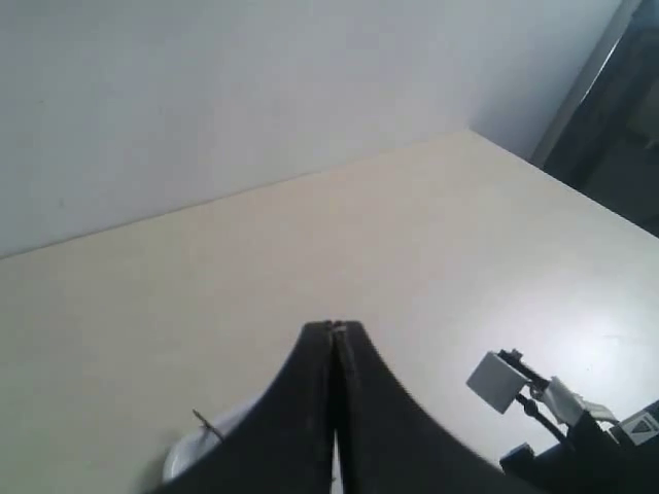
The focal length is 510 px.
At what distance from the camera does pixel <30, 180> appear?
~42.6 cm
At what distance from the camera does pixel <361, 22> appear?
~60.1 cm
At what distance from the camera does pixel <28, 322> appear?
~40.8 cm
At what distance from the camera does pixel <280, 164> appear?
~65.8 cm
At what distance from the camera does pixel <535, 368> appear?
~51.6 cm
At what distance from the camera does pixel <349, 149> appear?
~75.5 cm
